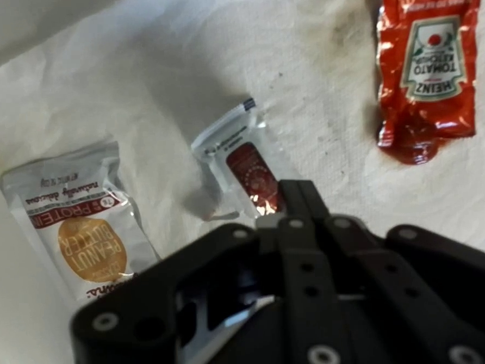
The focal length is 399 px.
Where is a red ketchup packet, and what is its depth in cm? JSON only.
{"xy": [434, 65], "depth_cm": 17.0}
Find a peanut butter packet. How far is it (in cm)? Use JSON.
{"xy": [88, 222], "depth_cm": 20.8}
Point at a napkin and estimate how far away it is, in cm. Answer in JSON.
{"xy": [333, 135], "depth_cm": 18.8}
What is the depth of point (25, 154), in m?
0.207
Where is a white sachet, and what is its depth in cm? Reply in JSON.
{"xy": [247, 162], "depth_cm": 18.5}
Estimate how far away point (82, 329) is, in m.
0.081
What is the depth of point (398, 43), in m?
0.169
